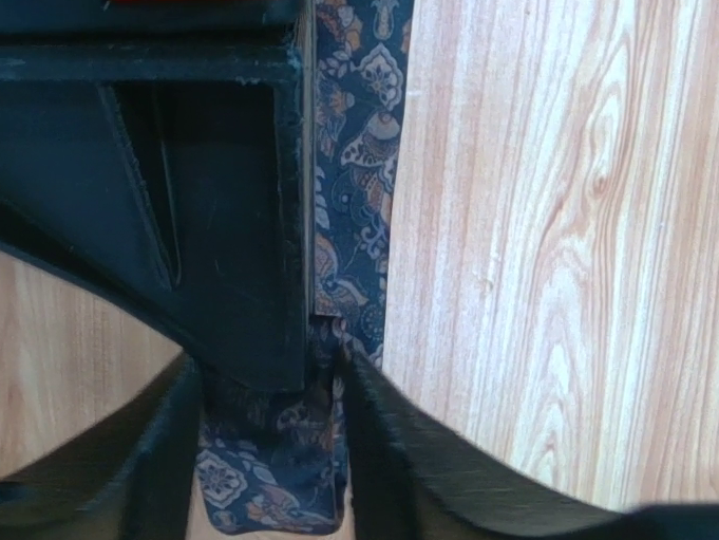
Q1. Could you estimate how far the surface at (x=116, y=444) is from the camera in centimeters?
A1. 8.9

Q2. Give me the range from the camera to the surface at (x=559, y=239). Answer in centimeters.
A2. 22.9

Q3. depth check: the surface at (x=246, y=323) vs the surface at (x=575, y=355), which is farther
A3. surface at (x=575, y=355)

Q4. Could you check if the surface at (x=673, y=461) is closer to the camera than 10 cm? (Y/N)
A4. N

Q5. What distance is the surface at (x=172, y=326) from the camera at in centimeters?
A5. 12.1

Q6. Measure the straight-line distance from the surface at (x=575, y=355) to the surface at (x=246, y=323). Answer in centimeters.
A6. 14.7

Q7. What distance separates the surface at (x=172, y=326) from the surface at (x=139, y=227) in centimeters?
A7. 2.3

